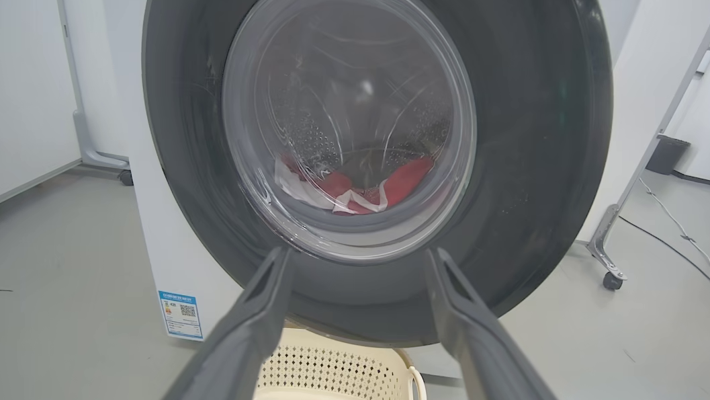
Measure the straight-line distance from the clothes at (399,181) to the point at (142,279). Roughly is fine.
0.67 meters.
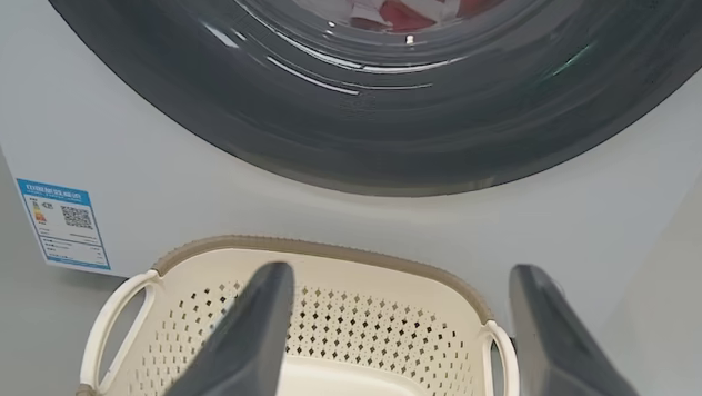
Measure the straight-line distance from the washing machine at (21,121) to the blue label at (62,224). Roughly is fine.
0.11 meters.
